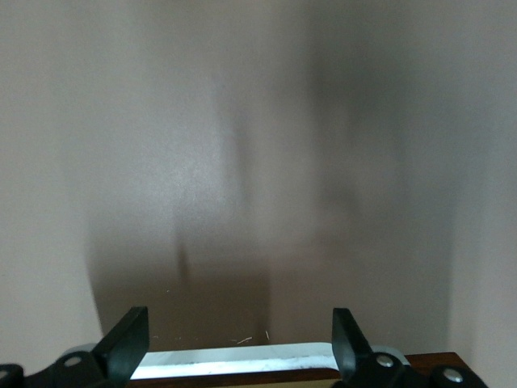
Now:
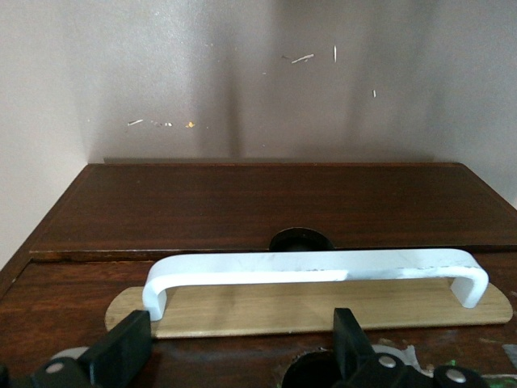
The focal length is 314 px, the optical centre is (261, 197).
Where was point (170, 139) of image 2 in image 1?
out of view
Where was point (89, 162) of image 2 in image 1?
out of view
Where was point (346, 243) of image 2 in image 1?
out of view
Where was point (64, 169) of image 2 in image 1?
out of view
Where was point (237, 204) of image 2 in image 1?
out of view
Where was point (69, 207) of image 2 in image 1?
out of view
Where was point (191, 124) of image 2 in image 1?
out of view
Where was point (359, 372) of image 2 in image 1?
on the gripper
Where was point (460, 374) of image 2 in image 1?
on the gripper
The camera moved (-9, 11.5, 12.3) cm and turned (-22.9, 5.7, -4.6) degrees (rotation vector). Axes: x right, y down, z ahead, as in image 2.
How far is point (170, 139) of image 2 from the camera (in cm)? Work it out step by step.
In image 1: out of view, so can't triangulate
Depth ≈ 26.4 cm
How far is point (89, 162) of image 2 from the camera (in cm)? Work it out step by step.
In image 1: out of view, so can't triangulate
Depth ≈ 27.2 cm
